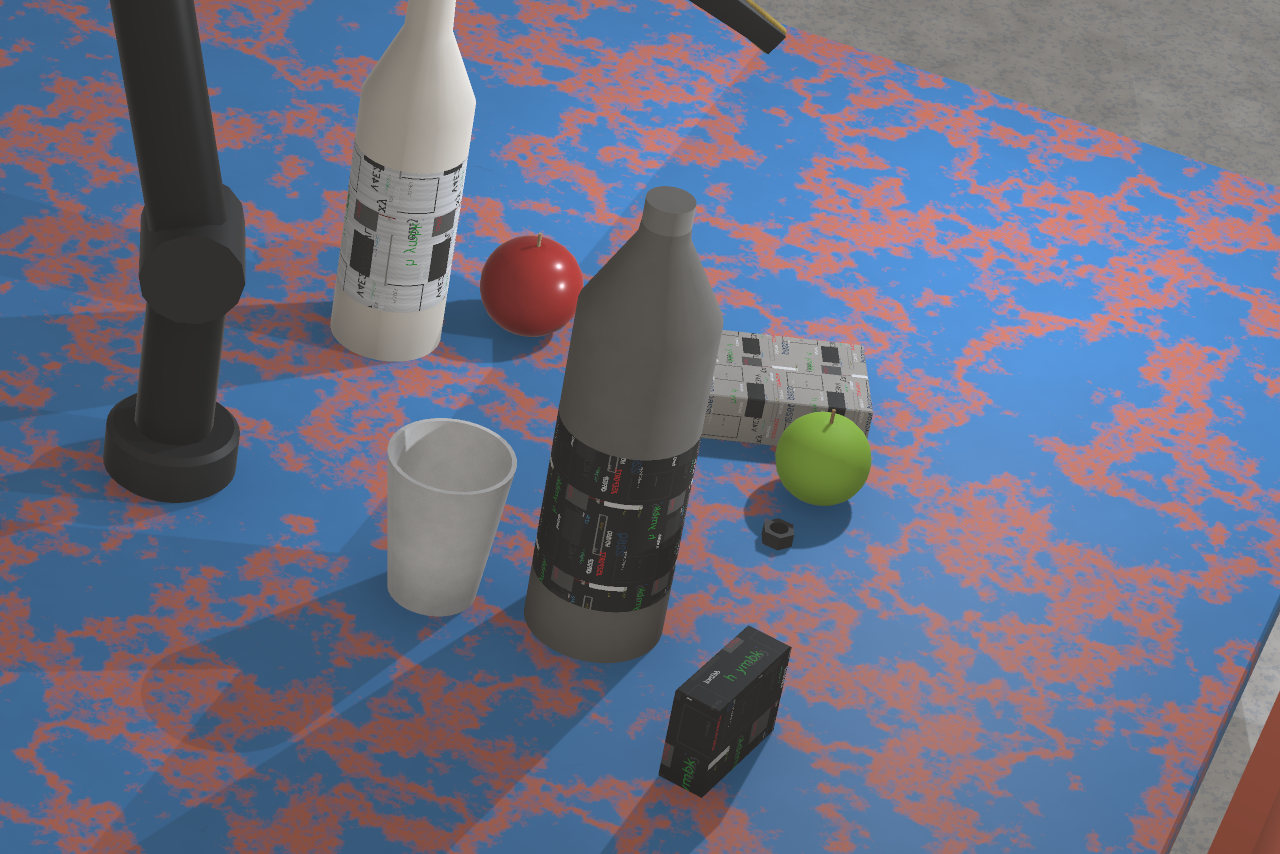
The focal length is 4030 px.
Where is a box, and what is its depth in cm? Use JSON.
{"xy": [724, 711], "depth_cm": 236.3}
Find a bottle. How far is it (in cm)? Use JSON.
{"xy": [626, 442], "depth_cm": 239.3}
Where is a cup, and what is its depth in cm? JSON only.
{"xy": [443, 511], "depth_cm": 244.1}
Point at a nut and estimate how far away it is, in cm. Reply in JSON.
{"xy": [777, 534], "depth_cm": 261.0}
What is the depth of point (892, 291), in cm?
289.5
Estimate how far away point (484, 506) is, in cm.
244.8
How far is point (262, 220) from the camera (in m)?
2.84
